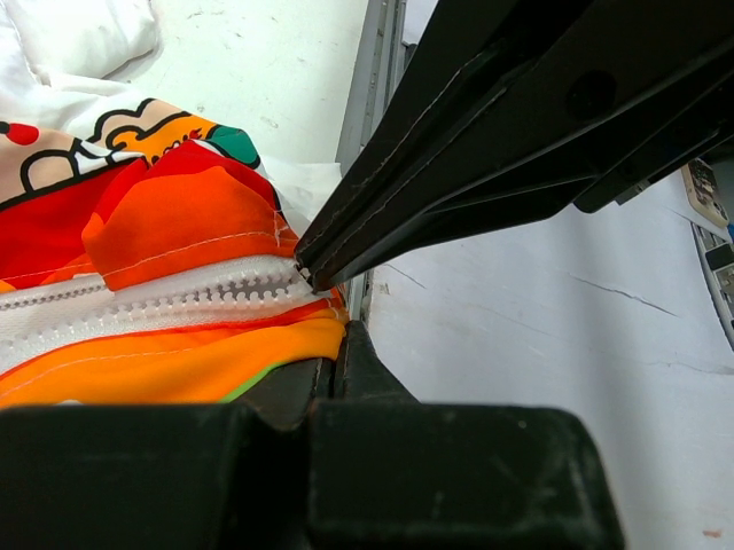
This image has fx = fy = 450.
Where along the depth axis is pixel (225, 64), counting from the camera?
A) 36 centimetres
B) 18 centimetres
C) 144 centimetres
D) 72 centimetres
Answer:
A
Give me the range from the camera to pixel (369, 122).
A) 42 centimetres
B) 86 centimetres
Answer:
A
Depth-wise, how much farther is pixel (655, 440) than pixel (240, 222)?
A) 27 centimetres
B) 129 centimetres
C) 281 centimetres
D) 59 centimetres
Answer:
A
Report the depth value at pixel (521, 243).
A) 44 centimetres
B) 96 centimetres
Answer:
A
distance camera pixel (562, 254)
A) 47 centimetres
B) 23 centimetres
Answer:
A
